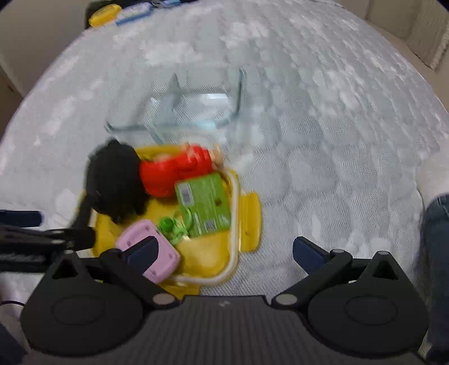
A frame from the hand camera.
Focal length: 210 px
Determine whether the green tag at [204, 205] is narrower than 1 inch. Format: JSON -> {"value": false}
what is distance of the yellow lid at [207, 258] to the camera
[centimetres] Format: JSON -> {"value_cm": 21.1}
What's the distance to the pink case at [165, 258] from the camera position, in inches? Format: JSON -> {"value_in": 7.5}
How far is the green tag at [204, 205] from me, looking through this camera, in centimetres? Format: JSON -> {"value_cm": 21.6}
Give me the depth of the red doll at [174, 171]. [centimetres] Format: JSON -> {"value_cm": 20.7}
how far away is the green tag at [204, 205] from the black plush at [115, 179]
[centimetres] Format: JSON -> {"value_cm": 9.6}
